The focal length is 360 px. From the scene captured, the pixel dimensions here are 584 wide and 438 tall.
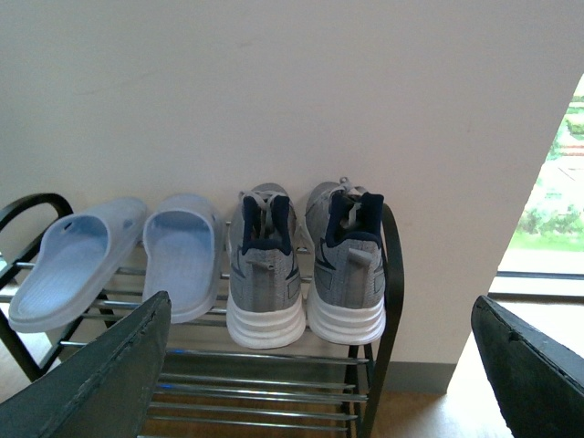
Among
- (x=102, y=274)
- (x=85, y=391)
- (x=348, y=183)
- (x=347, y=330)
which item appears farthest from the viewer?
(x=348, y=183)

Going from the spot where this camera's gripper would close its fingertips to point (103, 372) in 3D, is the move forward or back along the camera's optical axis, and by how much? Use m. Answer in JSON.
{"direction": "back", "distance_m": 0.031}

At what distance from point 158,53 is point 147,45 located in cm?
1.6

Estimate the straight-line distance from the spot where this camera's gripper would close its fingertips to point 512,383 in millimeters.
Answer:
48

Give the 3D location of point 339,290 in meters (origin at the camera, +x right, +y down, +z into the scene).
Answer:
(0.045, 0.064, 0.344)

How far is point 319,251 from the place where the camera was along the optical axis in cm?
37.6

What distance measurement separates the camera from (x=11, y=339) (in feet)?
1.630

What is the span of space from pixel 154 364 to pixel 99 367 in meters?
0.021

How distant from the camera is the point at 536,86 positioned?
0.469 metres

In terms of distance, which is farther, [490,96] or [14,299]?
[490,96]

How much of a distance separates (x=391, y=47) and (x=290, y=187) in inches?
9.17

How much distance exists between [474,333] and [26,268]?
639 mm

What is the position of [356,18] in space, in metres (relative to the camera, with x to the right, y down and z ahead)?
(0.078, -0.249, 0.438)

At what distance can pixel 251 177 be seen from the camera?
54.9 cm

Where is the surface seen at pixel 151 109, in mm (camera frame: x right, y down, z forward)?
(-198, -159, 507)

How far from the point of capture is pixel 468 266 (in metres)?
0.621

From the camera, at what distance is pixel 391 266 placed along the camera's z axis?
35.7 centimetres

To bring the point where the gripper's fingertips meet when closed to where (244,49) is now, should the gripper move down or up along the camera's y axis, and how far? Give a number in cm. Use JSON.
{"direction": "up", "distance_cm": 24.4}

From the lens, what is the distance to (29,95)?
50.4cm

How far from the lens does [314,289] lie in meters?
0.377

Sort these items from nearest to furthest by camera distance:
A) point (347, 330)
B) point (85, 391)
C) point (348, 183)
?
1. point (85, 391)
2. point (347, 330)
3. point (348, 183)

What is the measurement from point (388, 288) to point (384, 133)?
9.81 inches

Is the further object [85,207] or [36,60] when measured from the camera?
[85,207]

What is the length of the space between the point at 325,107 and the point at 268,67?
0.090 meters

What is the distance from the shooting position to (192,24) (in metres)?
0.449

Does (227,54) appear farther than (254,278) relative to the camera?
Yes

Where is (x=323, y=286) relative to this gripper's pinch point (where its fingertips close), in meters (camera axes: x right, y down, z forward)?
(0.023, 0.039, 0.259)
